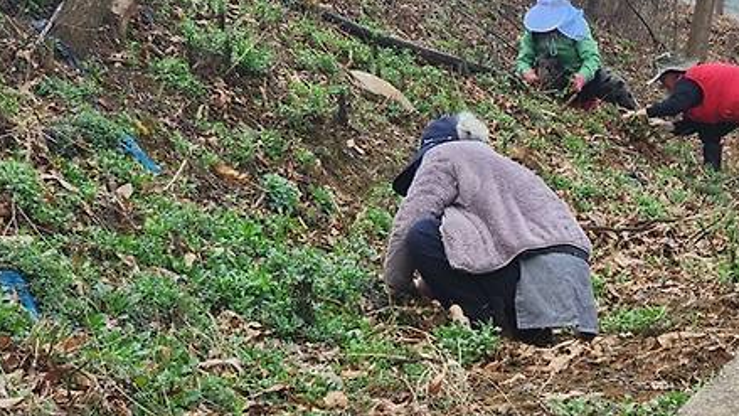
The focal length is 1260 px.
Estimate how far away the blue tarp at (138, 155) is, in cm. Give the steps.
Edge pixels: (121, 137), (158, 175)
Actual span ~ 31.5 cm
Apparent span = sqrt((158 - 121)**2 + (175 - 137)**2) = 53 px
Depth = focal length * actual span / apparent span = 1260 * 31.5 / 53 = 748.9 cm
